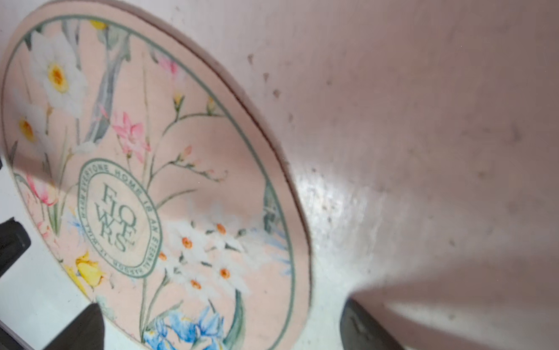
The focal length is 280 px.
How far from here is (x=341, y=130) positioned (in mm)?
82

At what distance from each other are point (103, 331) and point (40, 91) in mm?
106

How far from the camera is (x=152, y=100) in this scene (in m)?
0.098

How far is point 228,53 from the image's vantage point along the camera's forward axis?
0.269 ft

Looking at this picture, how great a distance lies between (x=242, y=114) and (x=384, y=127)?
0.040 metres

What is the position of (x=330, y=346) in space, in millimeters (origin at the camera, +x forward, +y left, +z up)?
(118, -18, -61)

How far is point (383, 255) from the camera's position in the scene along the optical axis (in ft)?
0.309

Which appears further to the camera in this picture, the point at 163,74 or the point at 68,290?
the point at 68,290

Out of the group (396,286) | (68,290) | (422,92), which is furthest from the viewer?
(68,290)

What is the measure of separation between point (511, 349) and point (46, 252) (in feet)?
0.802

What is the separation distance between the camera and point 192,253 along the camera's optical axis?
0.124 metres

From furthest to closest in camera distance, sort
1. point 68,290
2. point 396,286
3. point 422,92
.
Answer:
point 68,290, point 396,286, point 422,92

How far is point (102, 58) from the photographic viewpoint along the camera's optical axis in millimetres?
97

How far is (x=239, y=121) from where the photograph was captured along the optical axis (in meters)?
0.090

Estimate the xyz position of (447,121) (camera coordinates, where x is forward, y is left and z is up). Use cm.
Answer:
(7.4, -3.8, 1.2)

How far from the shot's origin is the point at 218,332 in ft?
0.460

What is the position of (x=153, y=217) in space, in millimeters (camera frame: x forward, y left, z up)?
(124, 59, -18)

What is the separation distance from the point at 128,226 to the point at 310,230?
0.301ft

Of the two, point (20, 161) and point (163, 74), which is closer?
point (163, 74)

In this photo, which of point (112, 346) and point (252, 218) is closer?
point (252, 218)

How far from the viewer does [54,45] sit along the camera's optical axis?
103 millimetres

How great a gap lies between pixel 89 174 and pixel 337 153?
119mm

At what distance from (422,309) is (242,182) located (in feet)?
0.215
